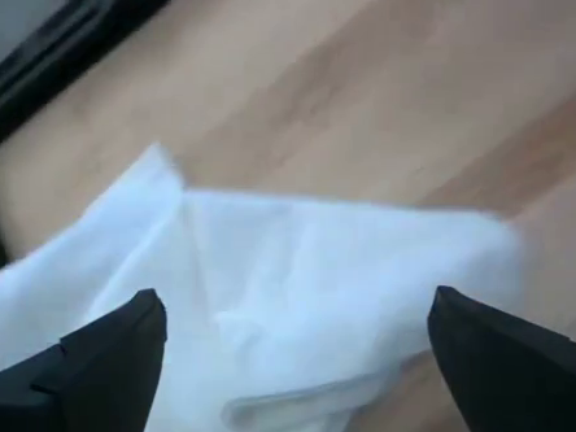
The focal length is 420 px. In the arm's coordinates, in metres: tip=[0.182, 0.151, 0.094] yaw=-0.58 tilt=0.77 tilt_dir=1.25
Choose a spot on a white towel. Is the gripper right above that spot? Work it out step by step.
White towel: pixel (267, 271)
Going straight down, the gripper lands at: (329, 352)
Gap right in the picture ≈ -0.029 m
Gap up in the picture ≈ 0.041 m
Picture right, in the arm's axes = (cos(yaw), sin(yaw)) = (cos(-0.58), sin(-0.58)) = (0.836, -0.548)
Picture up, in the arm's axes = (-sin(yaw), cos(yaw)) = (0.548, 0.836)
Move = gap right × picture right + gap up × picture up = -0.029 × (0.836, -0.548) + 0.041 × (0.548, 0.836) = (-0.002, 0.050) m
New position = tip + move = (0.182, 0.151) + (-0.002, 0.050) = (0.180, 0.201) m
Length of the move = √((-0.002)² + 0.050²) = 0.050 m
Lined up (within 0.02 m)? 0.050 ≥ 0.02, so no
